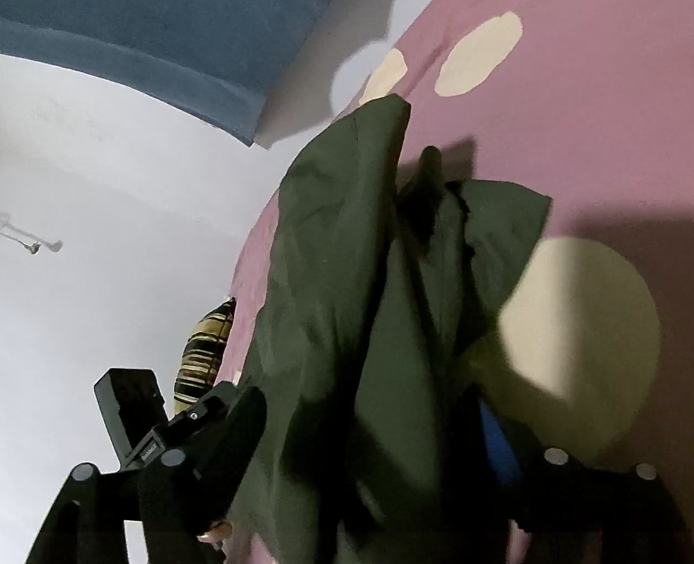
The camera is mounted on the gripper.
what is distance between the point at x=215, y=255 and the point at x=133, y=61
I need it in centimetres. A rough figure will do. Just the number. 97
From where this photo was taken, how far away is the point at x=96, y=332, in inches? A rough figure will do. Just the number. 42
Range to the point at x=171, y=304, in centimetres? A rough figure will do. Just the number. 128
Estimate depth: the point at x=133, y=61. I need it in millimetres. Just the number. 551
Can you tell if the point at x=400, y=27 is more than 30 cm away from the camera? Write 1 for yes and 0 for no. 1
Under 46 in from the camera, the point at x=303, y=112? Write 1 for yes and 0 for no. 1
